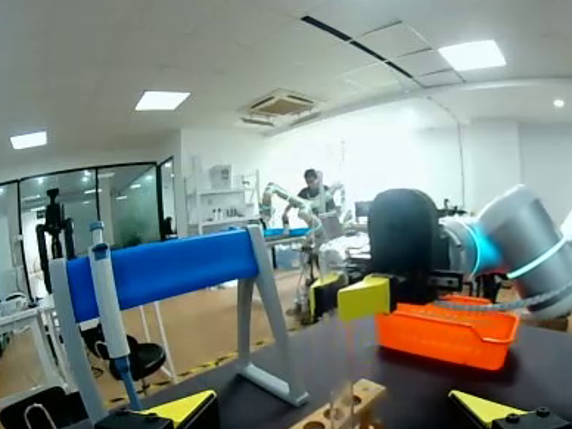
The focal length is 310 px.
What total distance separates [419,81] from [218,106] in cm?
265.9

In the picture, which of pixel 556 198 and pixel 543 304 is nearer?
pixel 543 304

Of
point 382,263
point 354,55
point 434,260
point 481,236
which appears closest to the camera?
point 434,260

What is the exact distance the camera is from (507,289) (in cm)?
285.6

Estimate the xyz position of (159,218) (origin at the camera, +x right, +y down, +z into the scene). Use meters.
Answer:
(-2.483, -0.008, 5.852)

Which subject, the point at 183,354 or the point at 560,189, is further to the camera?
the point at 560,189

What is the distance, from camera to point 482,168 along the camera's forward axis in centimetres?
442.4

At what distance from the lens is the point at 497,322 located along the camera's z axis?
0.506 meters

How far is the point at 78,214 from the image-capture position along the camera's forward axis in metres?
4.777

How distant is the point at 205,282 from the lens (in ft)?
1.268

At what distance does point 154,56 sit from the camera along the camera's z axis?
250.7cm

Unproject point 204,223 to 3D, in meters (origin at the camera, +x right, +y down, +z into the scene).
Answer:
(-1.257, 0.101, 4.723)

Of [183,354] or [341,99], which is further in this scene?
[341,99]

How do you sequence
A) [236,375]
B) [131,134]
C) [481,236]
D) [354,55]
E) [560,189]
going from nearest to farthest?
[481,236] → [236,375] → [354,55] → [560,189] → [131,134]

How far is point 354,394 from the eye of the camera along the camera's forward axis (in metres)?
0.299

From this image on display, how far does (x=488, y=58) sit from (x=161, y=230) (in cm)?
587.9

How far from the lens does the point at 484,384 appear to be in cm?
37.7

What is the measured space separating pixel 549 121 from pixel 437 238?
17.563 feet

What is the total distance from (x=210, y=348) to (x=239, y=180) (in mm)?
3371

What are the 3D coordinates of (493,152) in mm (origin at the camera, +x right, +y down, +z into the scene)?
(3284, -1198, 4275)

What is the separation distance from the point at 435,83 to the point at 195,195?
12.472 ft

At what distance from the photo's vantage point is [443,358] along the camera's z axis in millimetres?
479

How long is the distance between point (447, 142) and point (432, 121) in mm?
470
